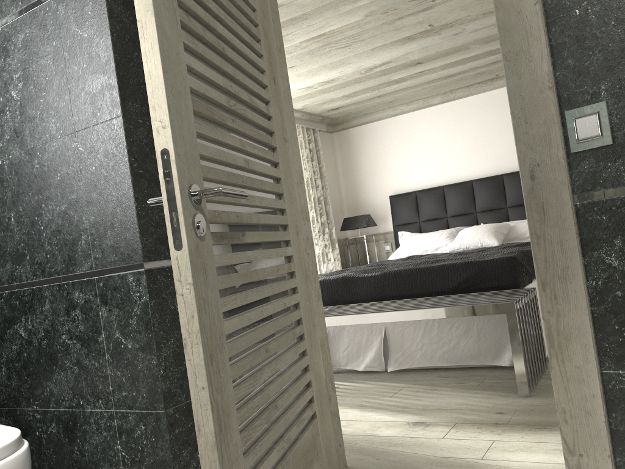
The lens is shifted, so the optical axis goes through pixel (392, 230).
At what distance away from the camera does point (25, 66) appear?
222cm

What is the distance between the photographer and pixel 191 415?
2.06m

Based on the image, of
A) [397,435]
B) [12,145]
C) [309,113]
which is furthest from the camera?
[309,113]

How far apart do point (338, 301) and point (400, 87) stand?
118 inches

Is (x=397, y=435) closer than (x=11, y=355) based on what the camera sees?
No

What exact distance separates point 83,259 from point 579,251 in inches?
73.6

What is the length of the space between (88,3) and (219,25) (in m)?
0.62

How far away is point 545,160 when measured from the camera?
5.52 ft

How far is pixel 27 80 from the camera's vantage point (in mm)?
2227

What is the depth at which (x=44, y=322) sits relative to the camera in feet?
7.41

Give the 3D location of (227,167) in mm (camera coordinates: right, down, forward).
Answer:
(-545, -208, 1762)

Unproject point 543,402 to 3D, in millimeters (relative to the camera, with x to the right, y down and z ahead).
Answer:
(844, 960, 2986)

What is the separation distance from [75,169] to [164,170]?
984mm

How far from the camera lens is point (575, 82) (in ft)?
5.33

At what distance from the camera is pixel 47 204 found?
2.21m

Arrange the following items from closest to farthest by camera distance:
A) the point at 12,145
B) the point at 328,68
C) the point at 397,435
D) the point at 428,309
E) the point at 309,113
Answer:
1. the point at 12,145
2. the point at 397,435
3. the point at 428,309
4. the point at 328,68
5. the point at 309,113

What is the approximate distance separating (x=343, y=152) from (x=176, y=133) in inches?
251

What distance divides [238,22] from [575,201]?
1424mm

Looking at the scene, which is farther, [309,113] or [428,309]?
[309,113]

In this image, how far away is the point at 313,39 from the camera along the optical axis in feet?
14.7

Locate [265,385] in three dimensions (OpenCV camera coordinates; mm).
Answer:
(-430, 521, 1799)

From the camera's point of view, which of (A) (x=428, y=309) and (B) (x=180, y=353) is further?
(A) (x=428, y=309)

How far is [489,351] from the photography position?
3819 mm
